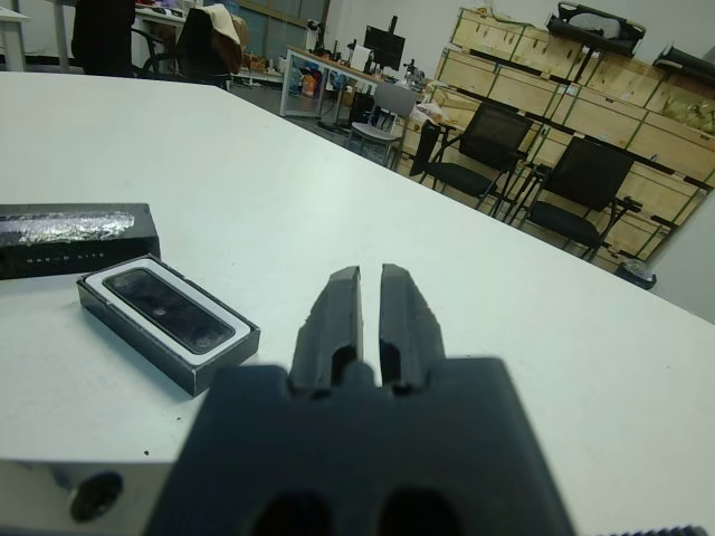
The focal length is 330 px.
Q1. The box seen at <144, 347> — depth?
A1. That's 0.187 m.

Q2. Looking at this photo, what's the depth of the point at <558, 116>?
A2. That's 2.611 m.

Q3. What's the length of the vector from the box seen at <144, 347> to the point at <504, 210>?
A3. Somewhere around 2.906 m.

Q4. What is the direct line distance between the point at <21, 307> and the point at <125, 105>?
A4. ~0.500 m

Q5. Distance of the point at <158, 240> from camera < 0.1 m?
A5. nope

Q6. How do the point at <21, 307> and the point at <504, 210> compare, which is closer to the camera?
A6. The point at <21, 307>, by the look of it.

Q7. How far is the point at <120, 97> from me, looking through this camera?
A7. It's 0.562 m away.

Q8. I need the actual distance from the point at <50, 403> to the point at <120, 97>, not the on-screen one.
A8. Approximately 0.620 m.

